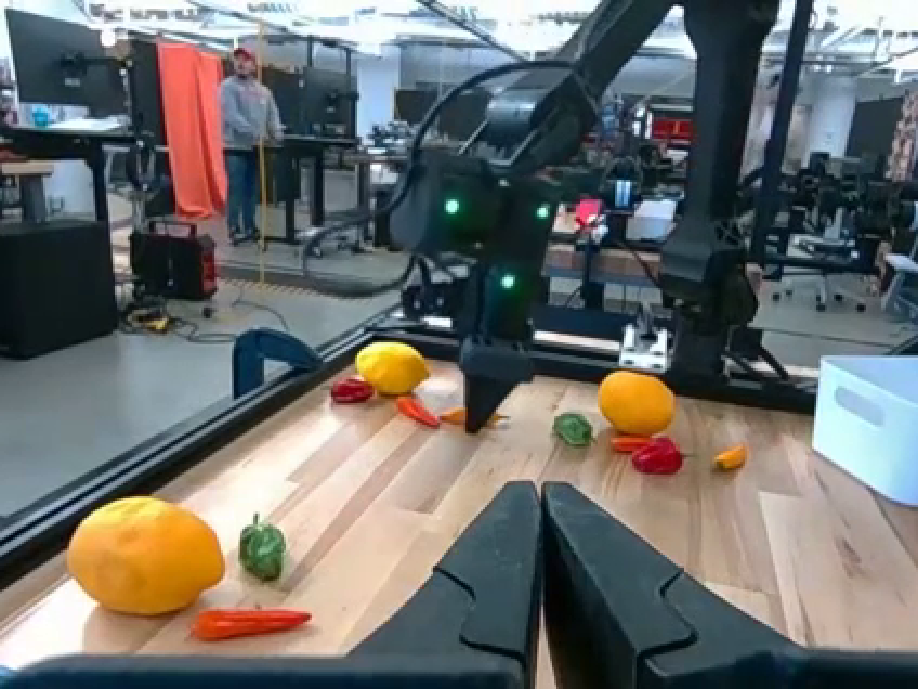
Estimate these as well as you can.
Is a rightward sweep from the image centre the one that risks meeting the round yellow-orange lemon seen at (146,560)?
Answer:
no
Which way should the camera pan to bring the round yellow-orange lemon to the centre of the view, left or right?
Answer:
left
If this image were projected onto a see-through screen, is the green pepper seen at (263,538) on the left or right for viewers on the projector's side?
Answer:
left
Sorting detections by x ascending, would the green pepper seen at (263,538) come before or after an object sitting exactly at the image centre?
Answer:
before
